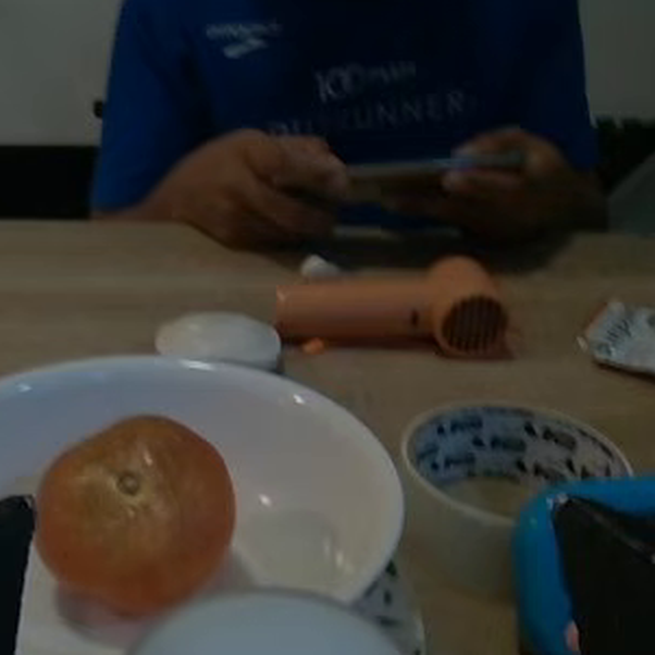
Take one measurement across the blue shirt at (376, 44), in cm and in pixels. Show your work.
Actual size ≈ 41.8 cm
Edges: (112, 69), (578, 26)
Size in the image = √((578 − 112)² + (69 − 26)²) = 468 px
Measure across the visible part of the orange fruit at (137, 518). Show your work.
Actual size ≈ 6.1 cm
Edges: (42, 557), (231, 481)
Size in the image = √((231 − 42)² + (557 − 481)²) = 204 px
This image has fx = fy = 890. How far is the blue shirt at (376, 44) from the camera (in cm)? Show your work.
Distance from the camera = focal length × actual size ÷ size in the image = 890 × 41.8 ÷ 468 = 79.5 cm
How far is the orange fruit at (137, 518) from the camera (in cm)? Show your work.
Distance from the camera = focal length × actual size ÷ size in the image = 890 × 6.1 ÷ 204 = 26.6 cm
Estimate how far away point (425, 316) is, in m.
0.47
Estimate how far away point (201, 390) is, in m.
0.33
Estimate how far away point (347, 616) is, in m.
0.11
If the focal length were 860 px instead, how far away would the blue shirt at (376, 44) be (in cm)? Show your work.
Distance from the camera = focal length × actual size ÷ size in the image = 860 × 41.8 ÷ 468 = 76.8 cm
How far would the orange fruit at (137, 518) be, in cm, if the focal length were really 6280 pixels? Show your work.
Distance from the camera = focal length × actual size ÷ size in the image = 6280 × 6.1 ÷ 204 = 187.8 cm
